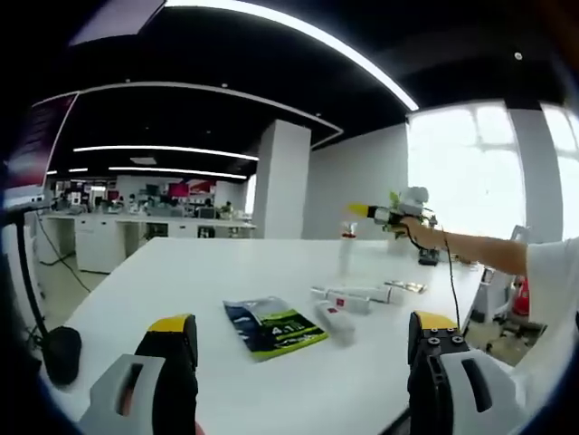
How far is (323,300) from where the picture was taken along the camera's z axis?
364mm

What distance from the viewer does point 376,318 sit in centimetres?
30.7

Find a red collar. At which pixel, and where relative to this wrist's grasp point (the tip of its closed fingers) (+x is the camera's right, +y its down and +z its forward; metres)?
[348, 236], offset (0.157, -0.028, 0.450)

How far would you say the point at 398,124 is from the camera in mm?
2311

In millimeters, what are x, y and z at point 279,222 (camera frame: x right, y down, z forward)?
(-301, -98, 3020)

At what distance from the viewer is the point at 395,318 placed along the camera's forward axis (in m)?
0.300

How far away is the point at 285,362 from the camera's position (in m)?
0.187

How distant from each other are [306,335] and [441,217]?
2381 millimetres

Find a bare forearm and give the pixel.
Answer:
[475, 249]

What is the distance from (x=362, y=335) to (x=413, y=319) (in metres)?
0.196

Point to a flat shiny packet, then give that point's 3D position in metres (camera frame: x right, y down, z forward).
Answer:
[408,285], at (0.315, 0.163, 0.466)

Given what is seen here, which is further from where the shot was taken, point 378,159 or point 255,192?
point 255,192

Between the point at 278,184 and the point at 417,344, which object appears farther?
the point at 278,184

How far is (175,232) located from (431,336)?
245.9cm

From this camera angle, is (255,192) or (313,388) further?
(255,192)

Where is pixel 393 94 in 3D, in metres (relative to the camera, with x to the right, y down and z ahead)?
(1.148, -1.604, 1.671)

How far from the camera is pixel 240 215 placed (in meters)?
4.885

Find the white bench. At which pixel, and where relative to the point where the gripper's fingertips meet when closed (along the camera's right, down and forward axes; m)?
(145, 272), offset (-0.400, 0.064, 0.252)

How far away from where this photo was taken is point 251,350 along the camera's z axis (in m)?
0.199

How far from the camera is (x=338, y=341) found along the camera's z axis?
23.9 cm

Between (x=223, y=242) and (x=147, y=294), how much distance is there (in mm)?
735
